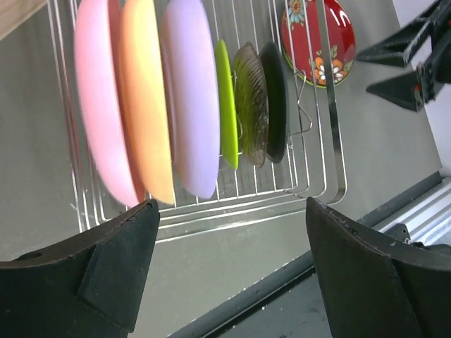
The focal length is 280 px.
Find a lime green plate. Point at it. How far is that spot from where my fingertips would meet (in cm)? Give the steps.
Where the fingertips would meet: at (230, 204), depth ~ 14.9 cm
Lime green plate: at (229, 133), depth ~ 27.6 cm
Forward = object depth - fingertip depth = 27.6 - 14.9 = 12.7 cm
Right of the fingertips ~ -0.1 cm
Down from the fingertips ~ -5.5 cm
Straight-line distance = sqrt(forward**2 + right**2 + down**2) = sqrt(12.7**2 + (-0.1)**2 + (-5.5)**2) = 13.8 cm
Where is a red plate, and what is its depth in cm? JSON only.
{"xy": [342, 39], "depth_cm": 47.7}
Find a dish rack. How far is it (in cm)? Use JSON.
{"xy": [251, 195], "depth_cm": 42.4}
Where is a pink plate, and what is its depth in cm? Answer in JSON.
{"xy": [97, 26], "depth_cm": 17.1}
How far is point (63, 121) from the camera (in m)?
0.338
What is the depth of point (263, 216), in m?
0.434
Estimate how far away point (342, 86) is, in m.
0.499
